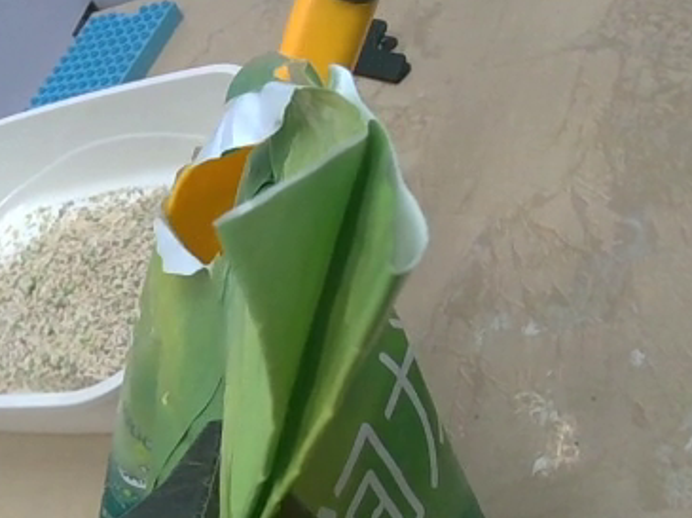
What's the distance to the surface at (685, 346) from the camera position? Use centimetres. 35.8 cm
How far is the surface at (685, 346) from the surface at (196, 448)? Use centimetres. 29.7 cm
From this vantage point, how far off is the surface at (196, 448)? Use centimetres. 12.5 cm
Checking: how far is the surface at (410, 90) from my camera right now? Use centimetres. 56.0 cm
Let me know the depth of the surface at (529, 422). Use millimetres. 361 mm
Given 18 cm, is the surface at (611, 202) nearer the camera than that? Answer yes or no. No
